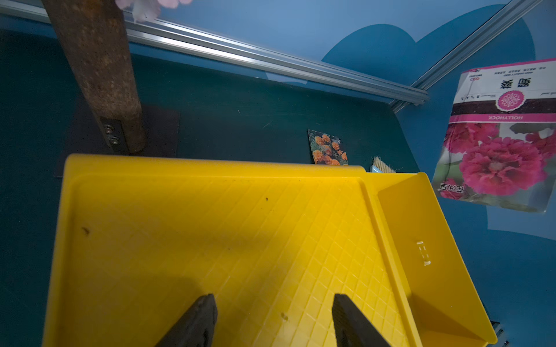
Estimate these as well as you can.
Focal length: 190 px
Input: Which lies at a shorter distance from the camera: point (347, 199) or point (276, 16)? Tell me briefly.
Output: Looks like point (347, 199).
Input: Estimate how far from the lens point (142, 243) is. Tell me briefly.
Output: The camera is 0.099 metres from point (142, 243).
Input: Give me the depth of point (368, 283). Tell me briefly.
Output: About 0.144 metres.
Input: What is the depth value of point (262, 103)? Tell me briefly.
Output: 0.438 metres from the camera.
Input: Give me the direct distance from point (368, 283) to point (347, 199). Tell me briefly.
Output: Best guess: 0.061 metres.
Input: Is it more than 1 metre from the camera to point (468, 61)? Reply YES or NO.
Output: NO
